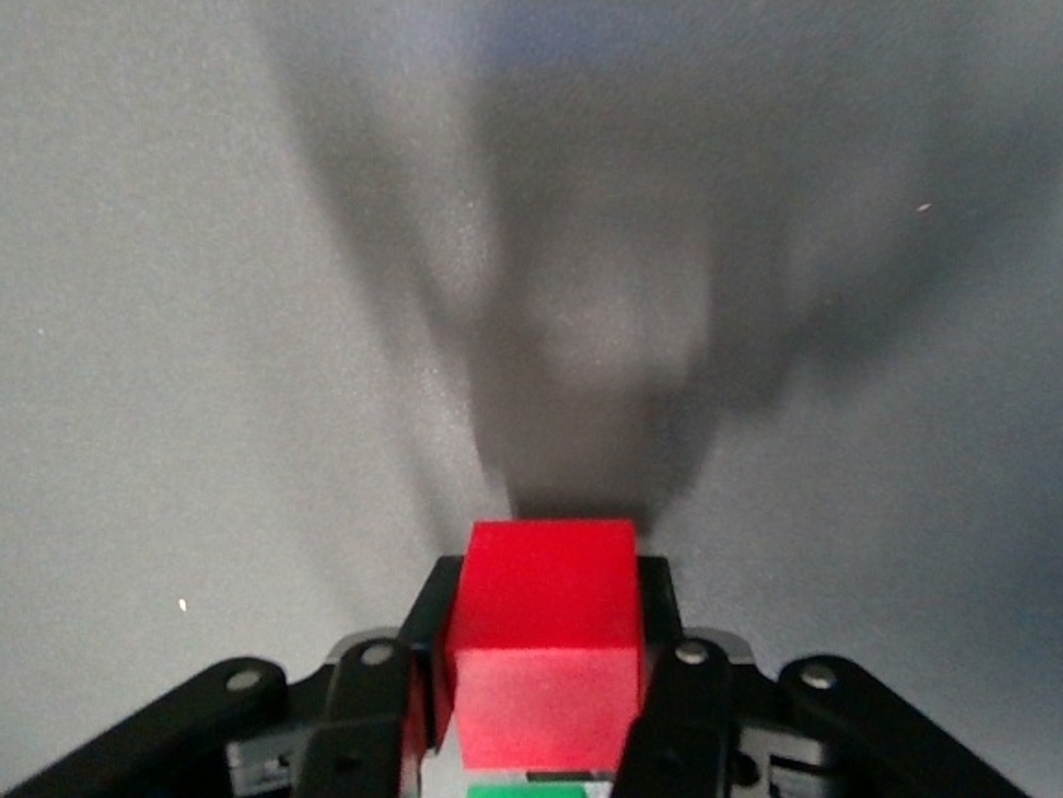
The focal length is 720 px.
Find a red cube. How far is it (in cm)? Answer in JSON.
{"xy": [544, 639], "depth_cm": 12.4}
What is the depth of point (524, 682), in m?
0.125
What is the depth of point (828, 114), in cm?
12.5
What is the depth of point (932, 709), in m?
0.211
